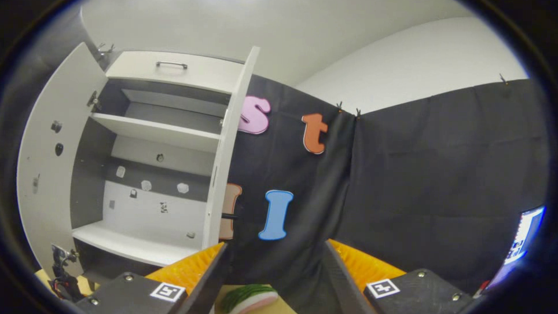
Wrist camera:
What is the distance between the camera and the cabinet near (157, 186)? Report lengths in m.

Around 0.635 m.

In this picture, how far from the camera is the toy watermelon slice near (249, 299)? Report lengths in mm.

Roughly 617 mm.

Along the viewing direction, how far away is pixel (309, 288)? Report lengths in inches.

Close to 36.7 in.

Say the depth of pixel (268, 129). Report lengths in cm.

It's roughly 96.3 cm from the lens.

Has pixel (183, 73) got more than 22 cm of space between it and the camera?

Yes.

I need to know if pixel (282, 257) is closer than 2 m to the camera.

Yes.

